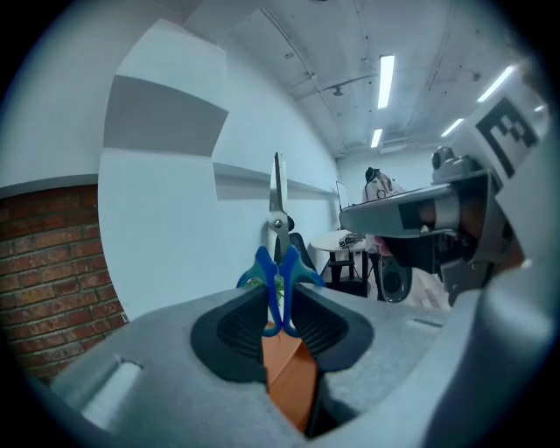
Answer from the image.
Which of the spot at (384,147) and the spot at (204,289) is the camera farther from?
Answer: spot at (384,147)
What's the camera's distance to the spot at (346,163) (metres)? A rough figure will do. Digits only.
Answer: 4.2
Does the spot at (235,144) or the spot at (369,155) sit farther from the camera?
Answer: spot at (369,155)
Depth reading at the spot at (339,164) (metres)? A rough figure will do. Digits only.
Answer: 4.3
